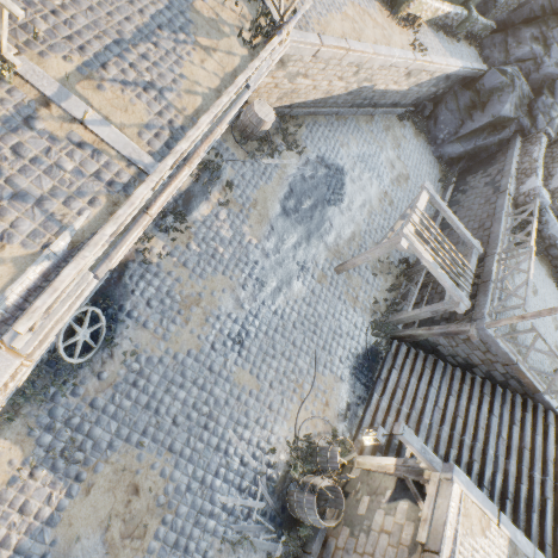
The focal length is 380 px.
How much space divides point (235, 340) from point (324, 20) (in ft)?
35.3

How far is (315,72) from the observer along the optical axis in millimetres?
12885

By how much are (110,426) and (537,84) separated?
24512 millimetres

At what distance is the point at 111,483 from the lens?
7.79 meters

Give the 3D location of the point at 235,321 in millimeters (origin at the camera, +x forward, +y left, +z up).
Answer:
(10621, 1234, -1144)

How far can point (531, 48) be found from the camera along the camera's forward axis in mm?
19561

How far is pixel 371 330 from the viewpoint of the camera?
1370cm

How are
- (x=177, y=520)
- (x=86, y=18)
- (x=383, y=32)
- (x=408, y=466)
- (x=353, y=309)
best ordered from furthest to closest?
1. (x=383, y=32)
2. (x=353, y=309)
3. (x=408, y=466)
4. (x=177, y=520)
5. (x=86, y=18)

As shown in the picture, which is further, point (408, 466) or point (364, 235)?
point (364, 235)

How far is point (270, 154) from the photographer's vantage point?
43.8ft

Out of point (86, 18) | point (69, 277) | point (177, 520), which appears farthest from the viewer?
point (177, 520)

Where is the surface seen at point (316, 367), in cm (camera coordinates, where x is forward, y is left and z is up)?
(1169, -110, -263)

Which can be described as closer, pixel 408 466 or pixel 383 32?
pixel 408 466

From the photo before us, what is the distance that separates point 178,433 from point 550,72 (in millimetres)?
23631

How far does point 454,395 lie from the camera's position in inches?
504

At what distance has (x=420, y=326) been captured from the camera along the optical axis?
44.5ft

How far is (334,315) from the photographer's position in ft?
42.3

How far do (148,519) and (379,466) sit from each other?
18.7ft

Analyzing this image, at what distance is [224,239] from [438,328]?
24.6 feet

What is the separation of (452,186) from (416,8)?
8.57 meters

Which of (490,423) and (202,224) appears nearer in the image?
(202,224)

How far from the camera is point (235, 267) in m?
11.2

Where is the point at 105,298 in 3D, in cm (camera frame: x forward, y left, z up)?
(877, 407, -44)
